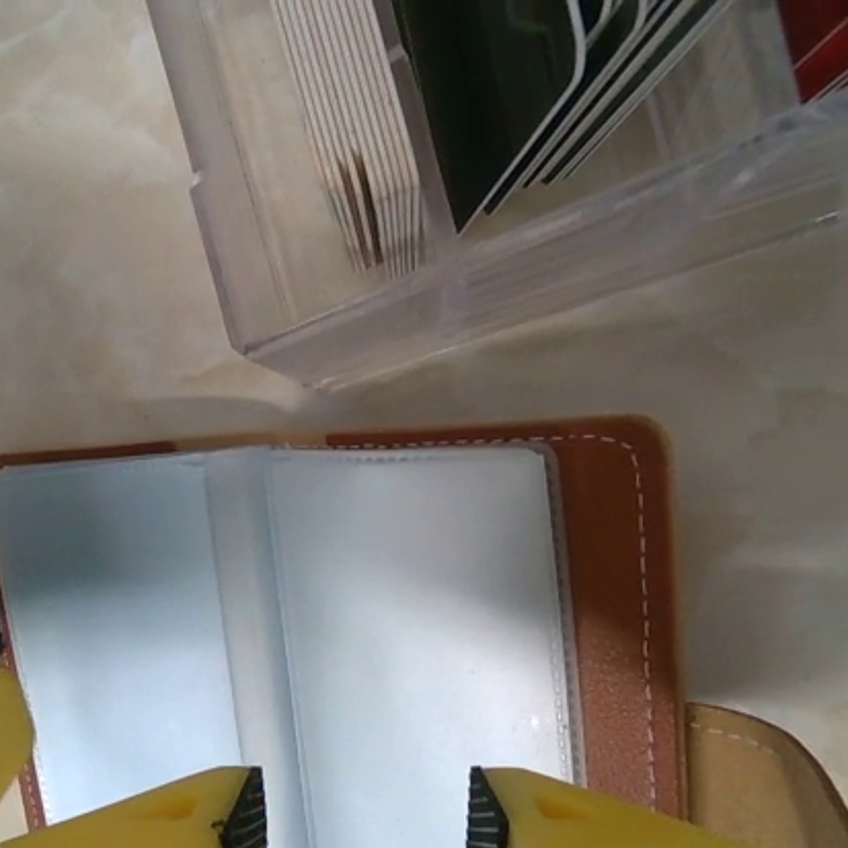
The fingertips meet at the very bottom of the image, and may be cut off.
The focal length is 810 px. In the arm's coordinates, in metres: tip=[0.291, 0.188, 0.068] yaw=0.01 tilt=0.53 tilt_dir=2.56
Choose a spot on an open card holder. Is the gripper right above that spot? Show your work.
Open card holder: pixel (614, 619)
Where the gripper would land: (465, 698)
Error right in the image ≈ 0.022 m
Error up in the image ≈ 0.016 m
Image right, in the arm's axes = (cos(yaw), sin(yaw)) = (cos(0.01), sin(0.01)) = (1.000, 0.010)
Image up, in the arm's axes = (-sin(yaw), cos(yaw)) = (-0.010, 1.000)
Move = error right × image right + error up × image up = 0.022 × (1.000, 0.010) + 0.016 × (-0.010, 1.000) = (0.022, 0.016) m
Goal = tip + move = (0.291, 0.188) + (0.022, 0.016) = (0.313, 0.204) m
Distance to move = √(0.022² + 0.016²) = 0.027 m
Lined up (within 0.02 m)? 0.027 ≥ 0.02, so no
